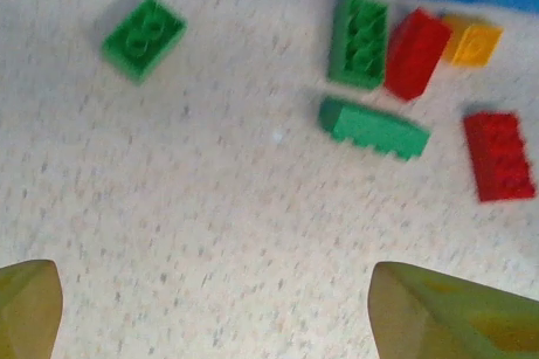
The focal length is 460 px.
If I tell a helper to swap the green brick seen at column 361, row 34 with the green lego seen at column 151, row 30, in which direction would they carry the green lego seen at column 151, row 30 across the image, right or left?
A: left
B: right
-> B
Suppose the green brick seen at column 361, row 34 is to be moved into the green lego seen at column 151, row 30's column of the photo. Is the needed shift toward the left?
A: yes
B: no
-> A
